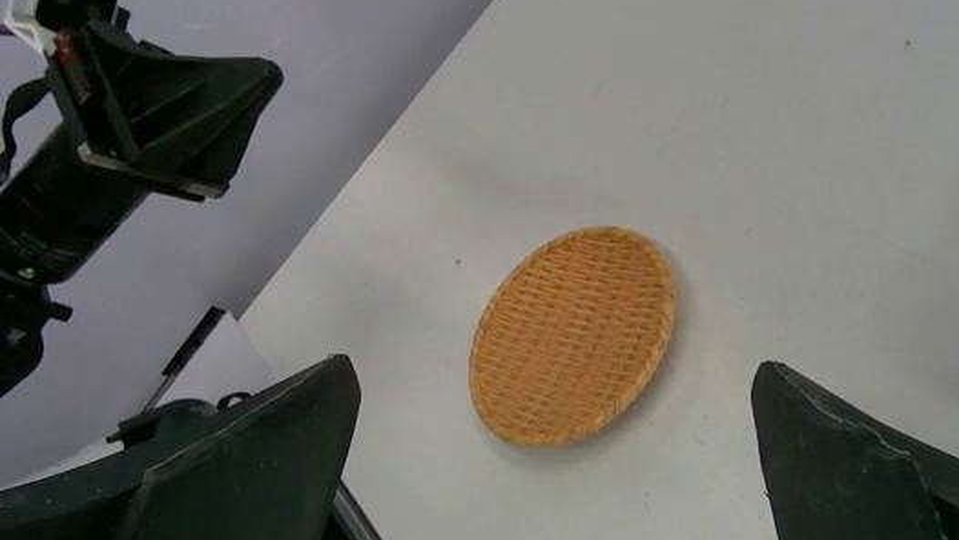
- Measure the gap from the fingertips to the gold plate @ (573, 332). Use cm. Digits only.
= 39
